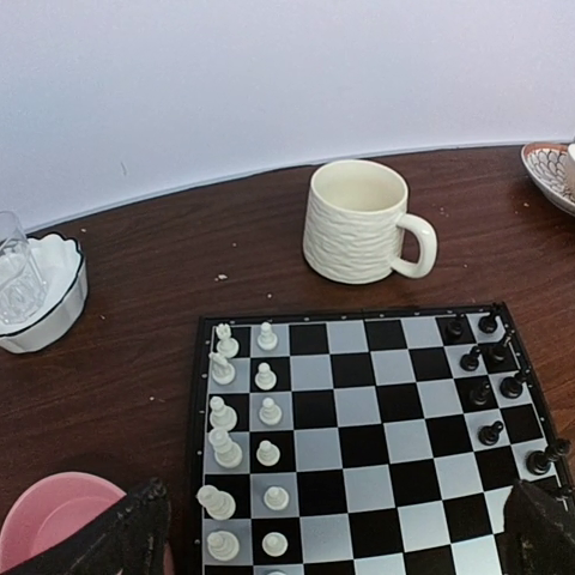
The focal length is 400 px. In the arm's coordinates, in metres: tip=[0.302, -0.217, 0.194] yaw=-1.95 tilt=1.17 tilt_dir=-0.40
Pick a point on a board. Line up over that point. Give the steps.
Board: at (393, 484)
Going straight down, the gripper lands at: (323, 564)
Gap right in the picture ≈ 0.046 m
Gap up in the picture ≈ 0.055 m
Picture right, in the arm's axes = (cos(yaw), sin(yaw)) = (cos(-1.95), sin(-1.95)) = (-0.370, -0.929)
Picture up, in the arm's axes = (-sin(yaw), cos(yaw)) = (0.929, -0.370)
Move = gap right * picture right + gap up * picture up = 0.046 * (-0.370, -0.929) + 0.055 * (0.929, -0.370) = (0.034, -0.063) m
Goal = tip + move = (0.302, -0.217) + (0.034, -0.063) = (0.336, -0.280) m
Distance to move = sqrt(0.034^2 + (-0.063)^2) = 0.072 m
Already lined up (within 0.02 m)? 0.072 >= 0.02, so no
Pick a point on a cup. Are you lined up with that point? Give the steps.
Cup: at (356, 221)
Going straight down, the gripper lands at: (323, 564)
Gap right in the picture ≈ 0.019 m
Gap up in the picture ≈ 0.252 m
Picture right, in the arm's axes = (cos(yaw), sin(yaw)) = (cos(-1.95), sin(-1.95)) = (-0.370, -0.929)
Picture up, in the arm's axes = (-sin(yaw), cos(yaw)) = (0.929, -0.370)
Move = gap right * picture right + gap up * picture up = 0.019 * (-0.370, -0.929) + 0.252 * (0.929, -0.370) = (0.227, -0.111) m
Goal = tip + move = (0.302, -0.217) + (0.227, -0.111) = (0.529, -0.328) m
Distance to move = sqrt(0.227^2 + (-0.111)^2) = 0.253 m
Lined up (within 0.02 m)? 0.253 >= 0.02, so no
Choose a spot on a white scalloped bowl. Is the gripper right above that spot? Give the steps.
White scalloped bowl: at (58, 256)
Going straight down, the gripper lands at: (323, 564)
Gap right in the picture ≈ -0.292 m
Gap up in the picture ≈ 0.250 m
Picture right, in the arm's axes = (cos(yaw), sin(yaw)) = (cos(-1.95), sin(-1.95)) = (-0.370, -0.929)
Picture up, in the arm's axes = (-sin(yaw), cos(yaw)) = (0.929, -0.370)
Move = gap right * picture right + gap up * picture up = -0.292 * (-0.370, -0.929) + 0.250 * (0.929, -0.370) = (0.340, 0.179) m
Goal = tip + move = (0.302, -0.217) + (0.340, 0.179) = (0.642, -0.038) m
Distance to move = sqrt(0.340^2 + 0.179^2) = 0.384 m
Lined up (within 0.02 m)? 0.384 >= 0.02, so no
